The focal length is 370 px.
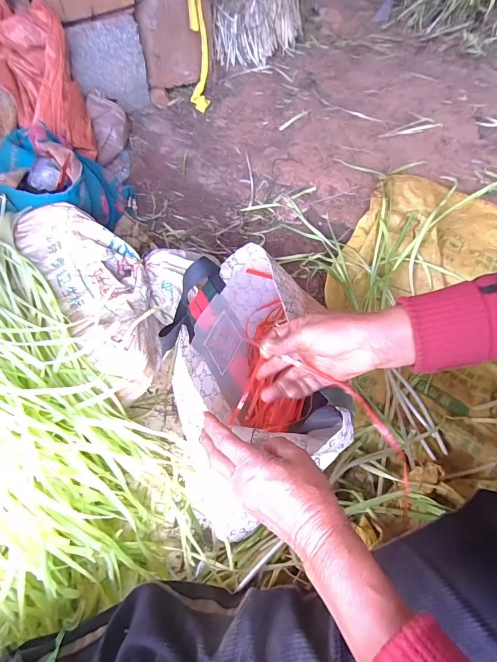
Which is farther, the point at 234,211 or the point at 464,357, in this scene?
the point at 234,211

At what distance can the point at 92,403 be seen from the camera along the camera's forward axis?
43.4cm

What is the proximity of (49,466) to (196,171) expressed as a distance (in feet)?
2.42

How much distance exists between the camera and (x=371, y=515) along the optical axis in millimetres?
470

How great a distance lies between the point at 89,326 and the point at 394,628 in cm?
44.5

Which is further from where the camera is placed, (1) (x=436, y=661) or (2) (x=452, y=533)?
(2) (x=452, y=533)

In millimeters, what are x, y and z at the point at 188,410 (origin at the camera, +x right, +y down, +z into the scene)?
(-66, 87, 395)

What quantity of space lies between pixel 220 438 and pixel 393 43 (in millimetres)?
1355

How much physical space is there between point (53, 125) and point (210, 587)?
0.88 m

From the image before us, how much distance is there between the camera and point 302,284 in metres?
0.74

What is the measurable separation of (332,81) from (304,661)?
1217 millimetres

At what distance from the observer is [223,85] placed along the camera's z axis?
1.05m

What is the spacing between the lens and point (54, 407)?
40.3 cm

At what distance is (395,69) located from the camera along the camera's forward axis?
106.9 centimetres

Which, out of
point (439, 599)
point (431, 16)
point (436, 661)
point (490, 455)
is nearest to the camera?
point (436, 661)

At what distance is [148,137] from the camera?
0.94 meters

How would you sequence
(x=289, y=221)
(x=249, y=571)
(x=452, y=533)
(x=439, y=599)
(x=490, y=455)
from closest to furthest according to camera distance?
(x=439, y=599) < (x=452, y=533) < (x=249, y=571) < (x=490, y=455) < (x=289, y=221)

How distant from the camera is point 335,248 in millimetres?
741

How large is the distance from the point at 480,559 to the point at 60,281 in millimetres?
587

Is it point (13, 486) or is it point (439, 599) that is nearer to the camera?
point (439, 599)

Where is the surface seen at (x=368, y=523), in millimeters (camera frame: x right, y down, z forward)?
(148, 238, 452)

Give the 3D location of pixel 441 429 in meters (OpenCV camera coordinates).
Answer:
(0.294, 0.151, 0.568)

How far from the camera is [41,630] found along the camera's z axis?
41.5 cm
